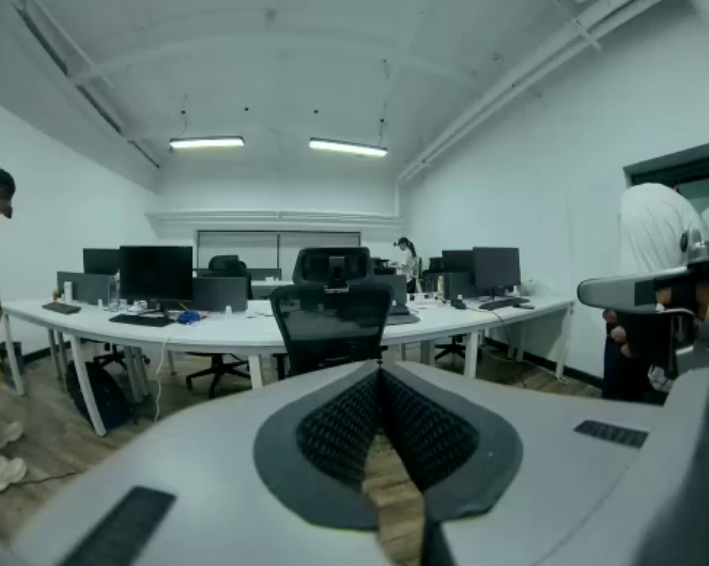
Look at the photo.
### closest to cam between the long white table at (188, 333) and the spot at pixel (568, 142)?
long white table at (188, 333)

### What's the camera depth reading for the office chair at (333, 323)? Use m. Number only.
0.95

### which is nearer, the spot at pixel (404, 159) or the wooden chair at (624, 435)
Can't see any wooden chair

### Judge whether the spot at pixel (221, 114) lies more than 1 m away from the camera.
Yes

